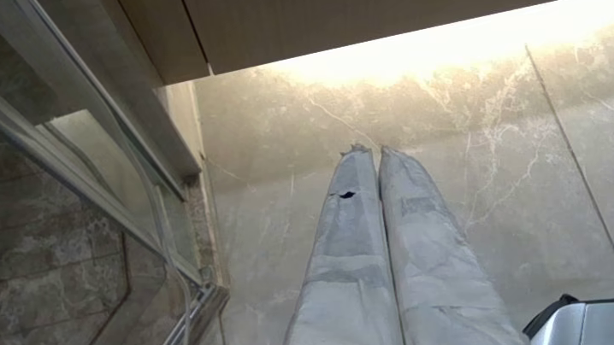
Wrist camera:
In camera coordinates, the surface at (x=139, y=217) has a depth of 53cm.
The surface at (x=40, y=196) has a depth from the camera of 83cm.
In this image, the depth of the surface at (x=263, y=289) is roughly 78cm.
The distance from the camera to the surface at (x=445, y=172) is 79cm.
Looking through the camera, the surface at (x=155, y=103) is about 63cm away.
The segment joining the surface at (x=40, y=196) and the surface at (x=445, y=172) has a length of 60cm.
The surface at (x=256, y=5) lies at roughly 59cm from the camera.
